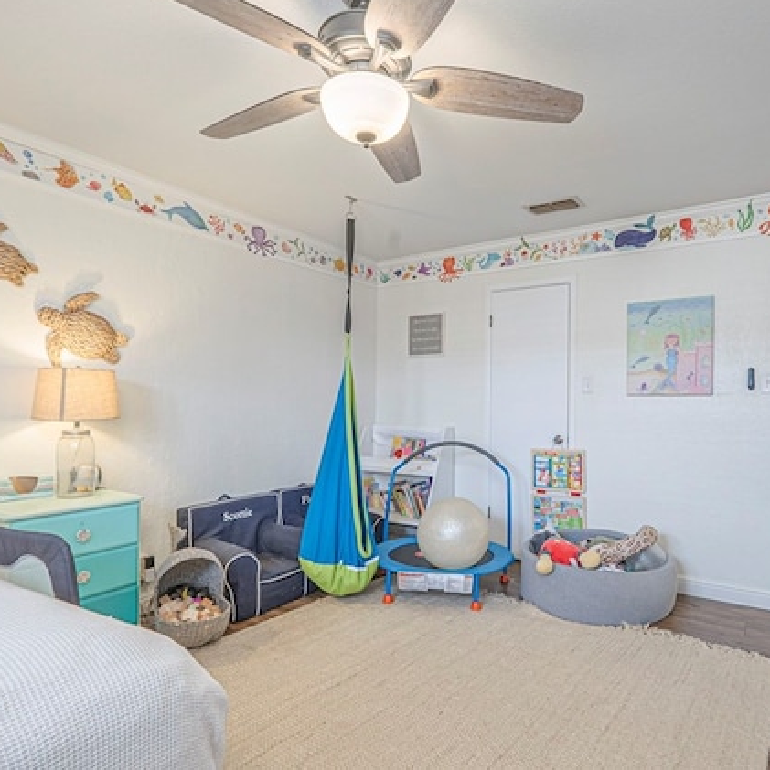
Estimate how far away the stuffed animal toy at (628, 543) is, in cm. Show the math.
Endpoints: (600, 558), (659, 534)
True size ~ 35.1 cm
Size in pixels = sqrt((659 - 600)**2 + (558 - 534)**2) = 64 px
Focal length ~ 570 px
Depth = focal length * true size / size in pixels = 570 * 35.1 / 64 = 312.6 cm
